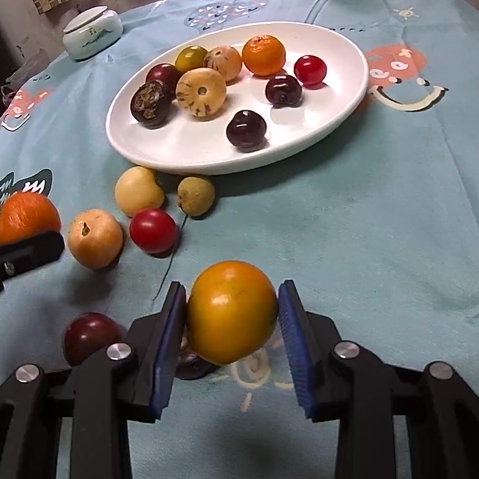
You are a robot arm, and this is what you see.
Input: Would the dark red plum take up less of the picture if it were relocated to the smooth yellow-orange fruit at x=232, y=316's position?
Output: No.
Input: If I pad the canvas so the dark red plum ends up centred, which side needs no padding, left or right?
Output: Right.
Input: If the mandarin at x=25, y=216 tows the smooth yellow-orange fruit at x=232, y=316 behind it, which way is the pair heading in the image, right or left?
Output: Left.
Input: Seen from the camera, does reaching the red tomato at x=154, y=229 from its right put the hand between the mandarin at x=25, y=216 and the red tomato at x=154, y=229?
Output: No.
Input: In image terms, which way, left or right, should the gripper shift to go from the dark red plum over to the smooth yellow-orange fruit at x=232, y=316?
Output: Right.
